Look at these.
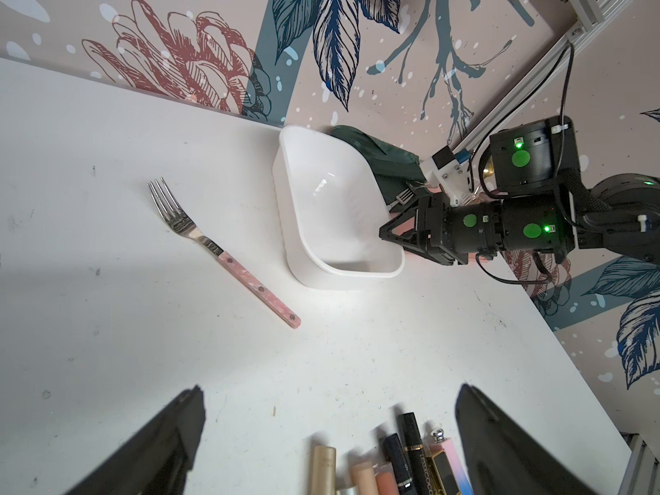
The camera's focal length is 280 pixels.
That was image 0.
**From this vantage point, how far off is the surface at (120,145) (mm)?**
Somewhere near 329 millimetres.

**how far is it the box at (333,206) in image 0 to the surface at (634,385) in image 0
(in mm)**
Around 728 millimetres.

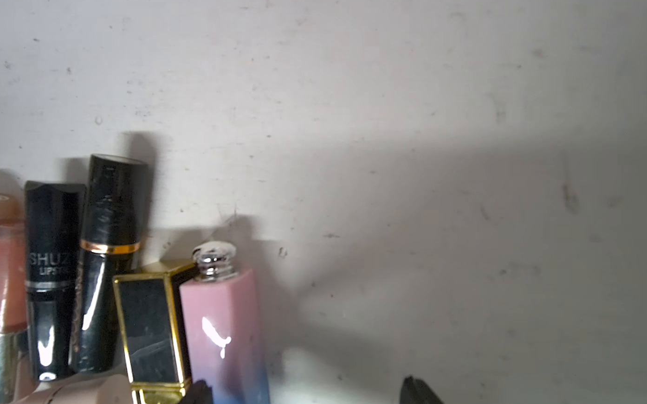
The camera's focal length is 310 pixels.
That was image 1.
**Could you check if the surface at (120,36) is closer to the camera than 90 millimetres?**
no

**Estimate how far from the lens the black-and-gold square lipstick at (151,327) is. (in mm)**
It's 103 millimetres away.

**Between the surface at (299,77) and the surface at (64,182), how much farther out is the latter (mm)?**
About 23 millimetres further away.

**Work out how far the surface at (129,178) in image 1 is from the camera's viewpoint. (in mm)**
The surface at (129,178) in image 1 sits about 109 millimetres away.

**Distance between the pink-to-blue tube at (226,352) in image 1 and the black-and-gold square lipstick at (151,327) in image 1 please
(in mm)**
It comes to 28 millimetres.

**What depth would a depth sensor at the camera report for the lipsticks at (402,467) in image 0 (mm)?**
The depth is 278 millimetres.

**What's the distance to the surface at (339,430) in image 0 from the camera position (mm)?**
Approximately 286 millimetres.

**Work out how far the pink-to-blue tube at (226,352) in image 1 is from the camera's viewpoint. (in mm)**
It's 101 millimetres away.

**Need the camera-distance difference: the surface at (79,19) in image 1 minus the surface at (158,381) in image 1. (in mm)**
21 millimetres behind.

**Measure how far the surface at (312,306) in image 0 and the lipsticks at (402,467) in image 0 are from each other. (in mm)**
Just about 177 millimetres.

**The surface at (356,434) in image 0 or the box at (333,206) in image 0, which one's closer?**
The surface at (356,434) in image 0 is the nearer one.

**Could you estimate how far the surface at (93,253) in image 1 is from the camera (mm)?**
Roughly 110 millimetres from the viewpoint.

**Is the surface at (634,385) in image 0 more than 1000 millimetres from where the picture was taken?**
no

